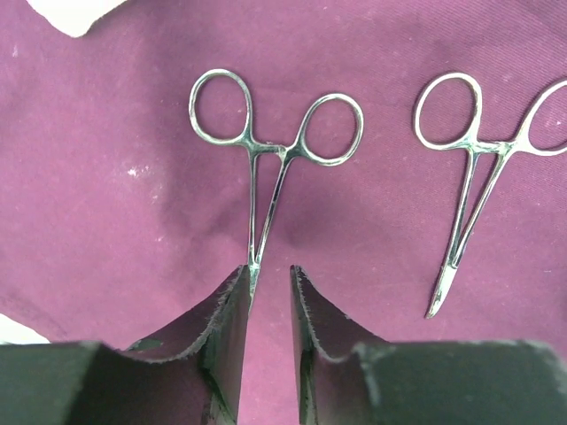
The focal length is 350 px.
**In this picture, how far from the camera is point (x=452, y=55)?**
Point (x=452, y=55) appears at a camera distance of 118 millimetres.

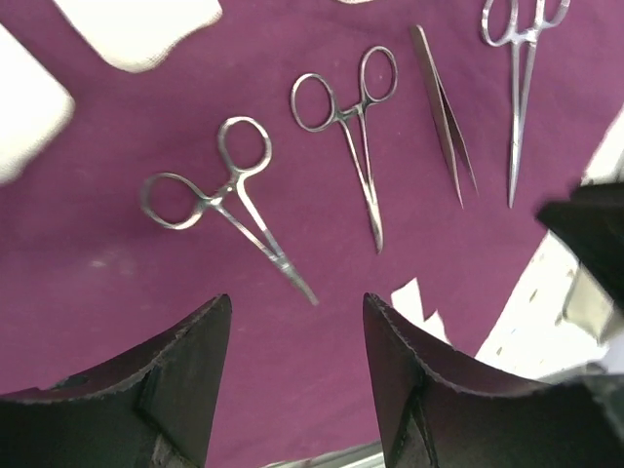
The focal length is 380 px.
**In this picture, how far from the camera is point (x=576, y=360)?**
Point (x=576, y=360) appears at a camera distance of 554 millimetres.

